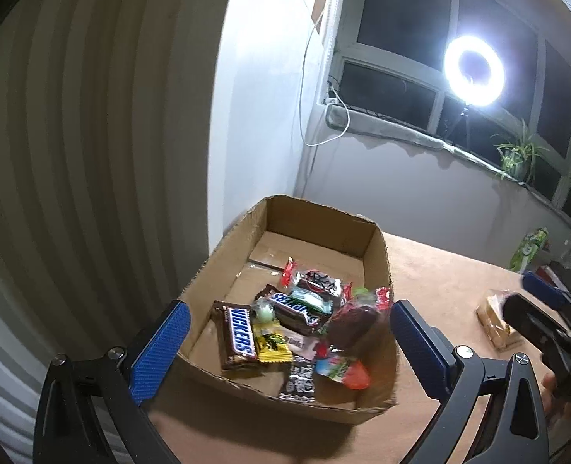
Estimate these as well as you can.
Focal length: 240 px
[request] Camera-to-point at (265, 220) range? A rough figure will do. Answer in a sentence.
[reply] The range from the camera to the point at (265, 220) is 34 cm.
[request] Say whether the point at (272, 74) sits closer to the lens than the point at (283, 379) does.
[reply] no
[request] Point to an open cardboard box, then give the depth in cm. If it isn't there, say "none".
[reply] (224, 254), 23 cm
